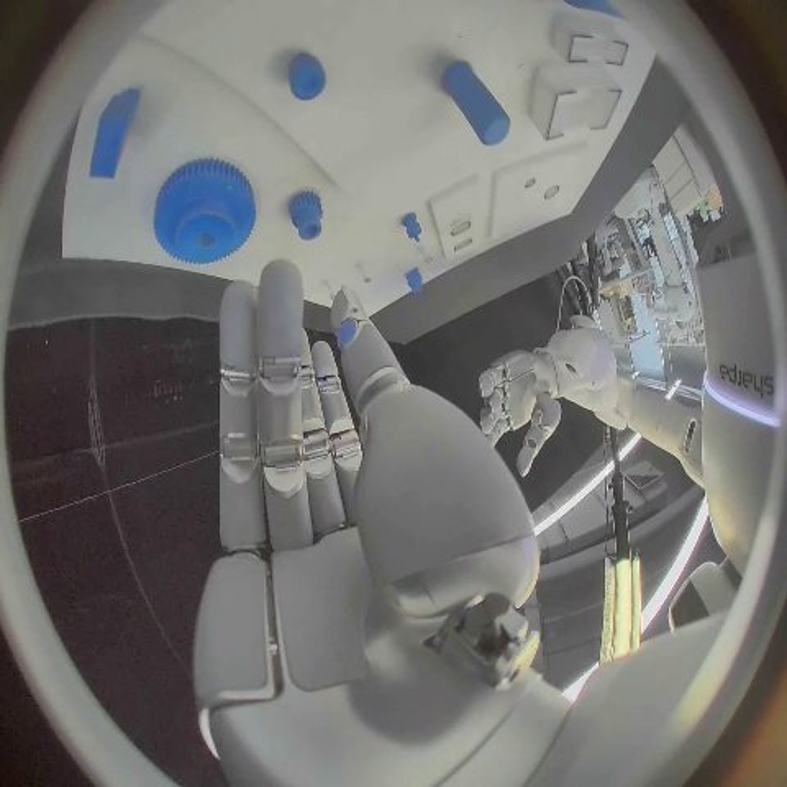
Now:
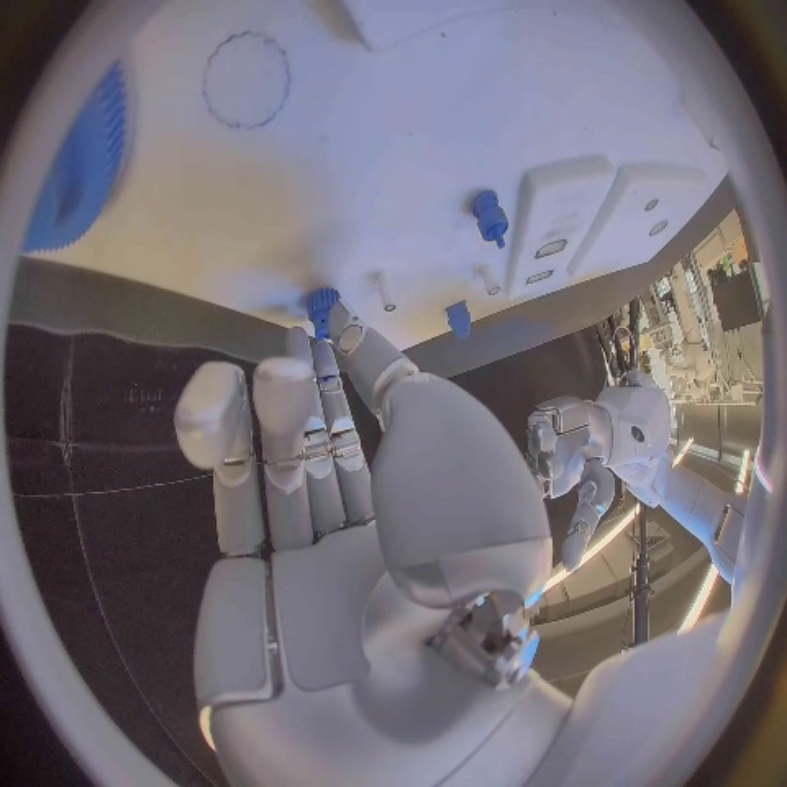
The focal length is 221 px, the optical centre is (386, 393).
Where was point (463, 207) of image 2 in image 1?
[397, 223]
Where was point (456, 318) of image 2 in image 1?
[413, 281]
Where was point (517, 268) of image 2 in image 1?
[442, 243]
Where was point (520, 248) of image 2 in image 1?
[439, 233]
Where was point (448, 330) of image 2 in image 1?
[409, 290]
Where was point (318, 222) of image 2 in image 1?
[327, 244]
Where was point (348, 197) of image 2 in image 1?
[340, 232]
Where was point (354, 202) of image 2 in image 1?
[344, 234]
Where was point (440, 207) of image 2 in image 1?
[385, 226]
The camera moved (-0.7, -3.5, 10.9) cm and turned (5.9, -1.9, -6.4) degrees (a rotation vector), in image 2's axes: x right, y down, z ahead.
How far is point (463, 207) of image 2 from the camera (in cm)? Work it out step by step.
Same point in image 1: (397, 223)
Lens distortion: too large to triangulate
Depth ≈ 8.9 cm
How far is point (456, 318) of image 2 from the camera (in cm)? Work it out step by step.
Same point in image 1: (413, 281)
Lens distortion: too large to triangulate
Depth ≈ 18.7 cm
